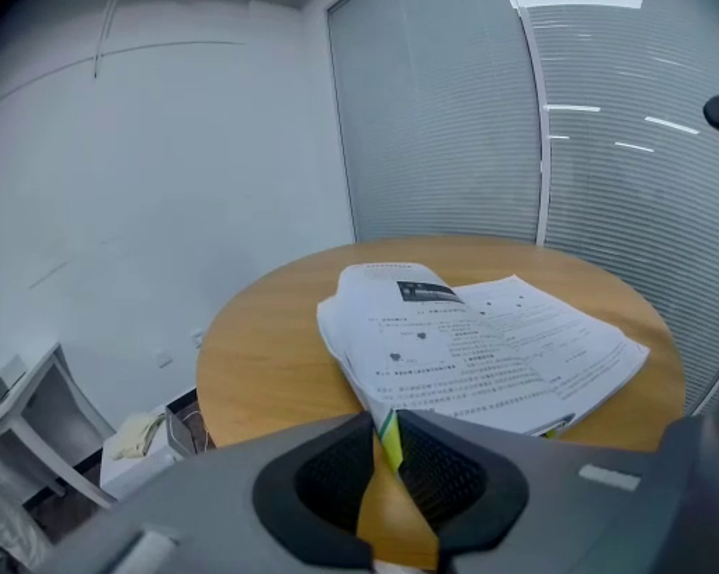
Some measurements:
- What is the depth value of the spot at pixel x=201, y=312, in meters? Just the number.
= 1.12
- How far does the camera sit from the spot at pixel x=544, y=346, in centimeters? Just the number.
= 17
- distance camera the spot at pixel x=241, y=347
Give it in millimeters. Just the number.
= 293
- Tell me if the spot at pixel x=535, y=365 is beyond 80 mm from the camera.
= Yes.
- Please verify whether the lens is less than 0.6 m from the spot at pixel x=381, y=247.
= No.
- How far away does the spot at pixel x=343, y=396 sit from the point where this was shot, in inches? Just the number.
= 7
